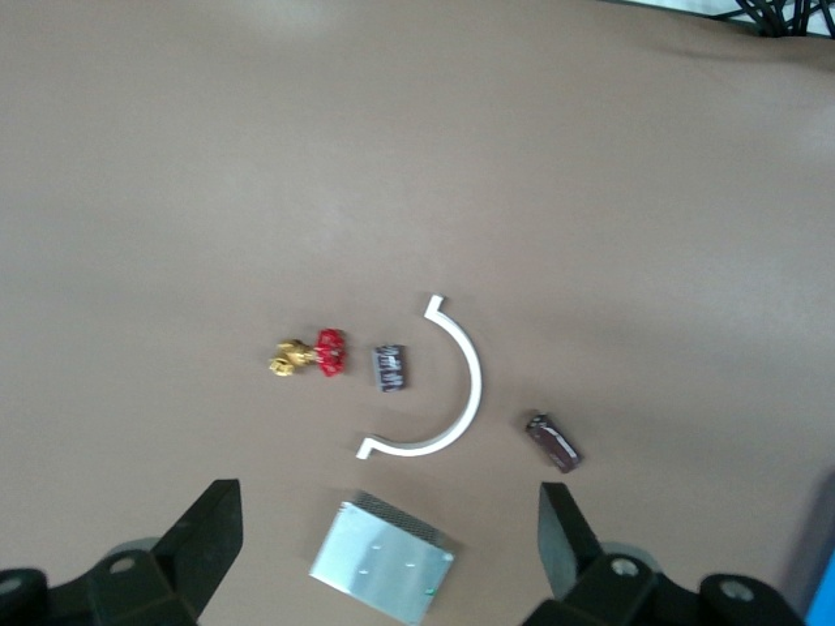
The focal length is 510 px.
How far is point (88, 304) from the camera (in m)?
0.592
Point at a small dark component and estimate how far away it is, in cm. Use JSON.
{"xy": [543, 431], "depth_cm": 53.0}
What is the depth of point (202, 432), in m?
0.593
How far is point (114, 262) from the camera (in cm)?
58.3
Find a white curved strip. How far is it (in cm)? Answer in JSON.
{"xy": [433, 313], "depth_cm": 53.1}
